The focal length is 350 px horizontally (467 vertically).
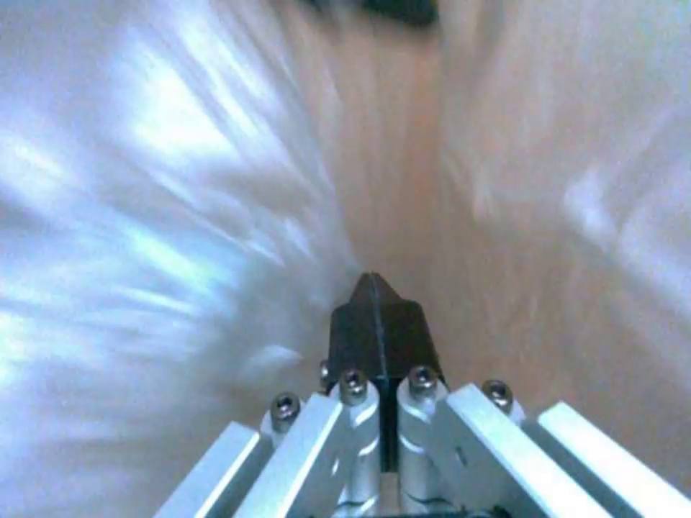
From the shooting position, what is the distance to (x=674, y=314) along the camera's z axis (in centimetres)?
20.4

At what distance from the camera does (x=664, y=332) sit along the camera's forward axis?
0.203m

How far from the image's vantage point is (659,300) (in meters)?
0.203

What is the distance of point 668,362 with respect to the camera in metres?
0.203

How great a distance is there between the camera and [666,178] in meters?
0.208

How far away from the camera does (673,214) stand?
8.14 inches

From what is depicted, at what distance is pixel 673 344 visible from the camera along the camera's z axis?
20.4 cm
